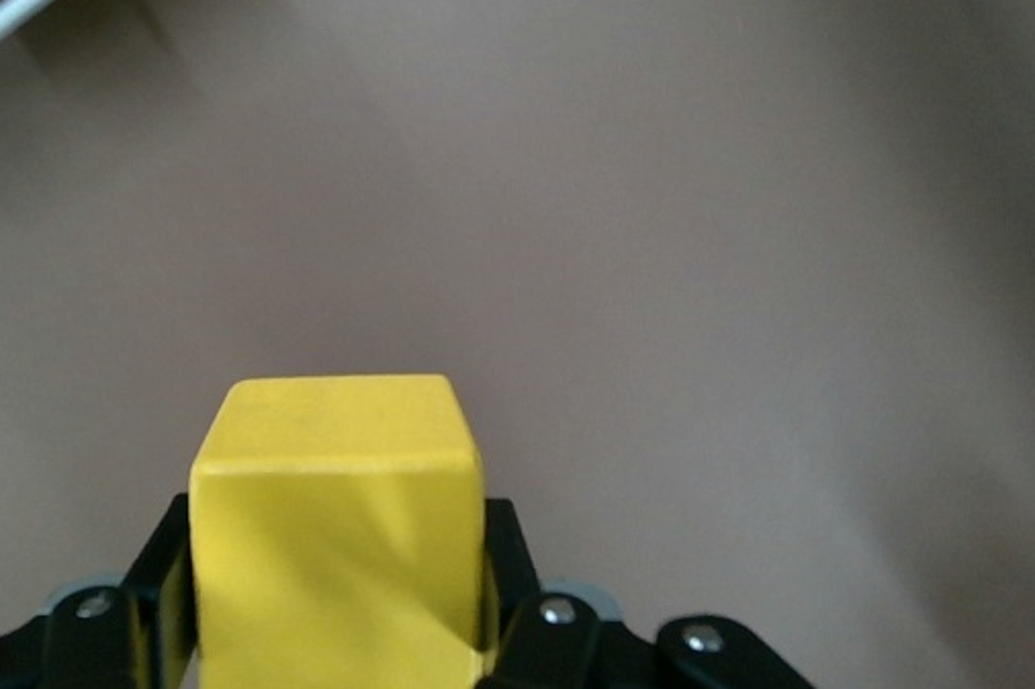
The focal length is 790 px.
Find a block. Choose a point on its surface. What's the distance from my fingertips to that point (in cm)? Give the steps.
Where the fingertips would meet: at (349, 540), depth: about 16.4 cm
Block: at (338, 567), depth: about 13.4 cm
Ahead = object depth - fingertip depth = 13.4 - 16.4 = -3.0 cm
Right of the fingertips: about 0.0 cm
Down from the fingertips: about -0.6 cm
Distance = sqrt(ahead^2 + right^2 + down^2) = sqrt((-3.0)^2 + 0.0^2 + (-0.6)^2) = 3.1 cm
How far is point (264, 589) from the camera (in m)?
0.134
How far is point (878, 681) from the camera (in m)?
0.568
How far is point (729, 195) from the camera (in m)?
0.526
